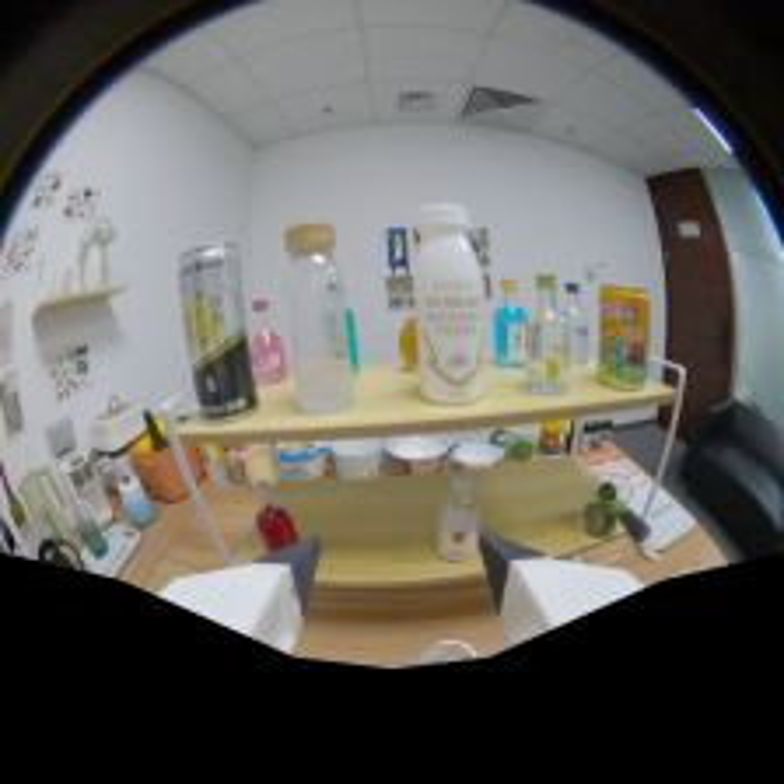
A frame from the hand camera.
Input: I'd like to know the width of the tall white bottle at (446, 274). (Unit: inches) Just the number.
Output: 1.8
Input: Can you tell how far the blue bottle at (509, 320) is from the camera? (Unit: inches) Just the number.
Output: 12.0
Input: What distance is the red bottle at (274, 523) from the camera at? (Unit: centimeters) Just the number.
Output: 26.4
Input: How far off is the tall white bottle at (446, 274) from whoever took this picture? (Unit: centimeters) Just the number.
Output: 19.7
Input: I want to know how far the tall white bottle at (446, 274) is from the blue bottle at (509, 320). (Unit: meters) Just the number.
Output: 0.140
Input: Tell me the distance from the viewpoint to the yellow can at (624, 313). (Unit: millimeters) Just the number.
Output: 199
